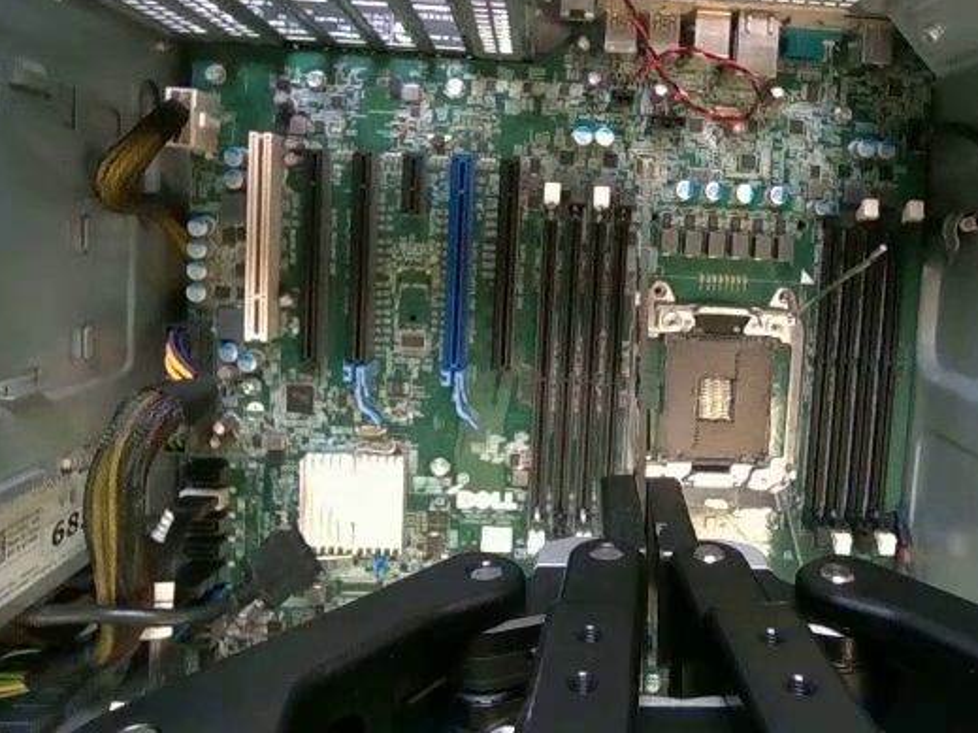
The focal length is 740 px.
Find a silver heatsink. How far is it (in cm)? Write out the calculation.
Position in the image: (353, 502)
Edges: (300, 502), (406, 502)
Apparent span = 406 − 300 = 106 px
Real span ≈ 4.5 cm
Depth = focal length × real span / apparent span = 740 × 4.5 / 106 = 31.4 cm
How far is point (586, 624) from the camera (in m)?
0.09
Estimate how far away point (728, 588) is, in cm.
9.9
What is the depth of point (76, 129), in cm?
25.0
